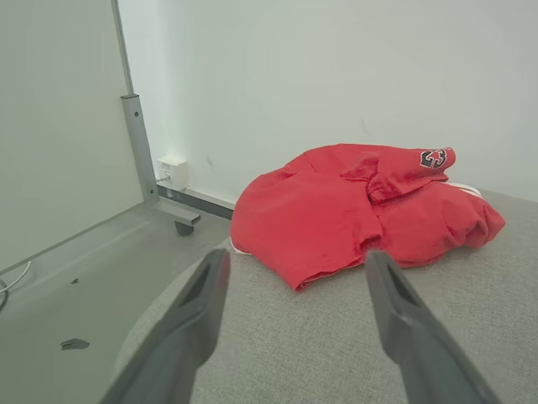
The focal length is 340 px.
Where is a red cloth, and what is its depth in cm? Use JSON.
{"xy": [358, 197], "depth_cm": 35.3}
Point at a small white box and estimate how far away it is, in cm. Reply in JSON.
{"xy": [170, 164], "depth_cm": 106.9}
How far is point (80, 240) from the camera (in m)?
1.044
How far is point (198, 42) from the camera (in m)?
0.859
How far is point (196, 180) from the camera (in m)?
1.086
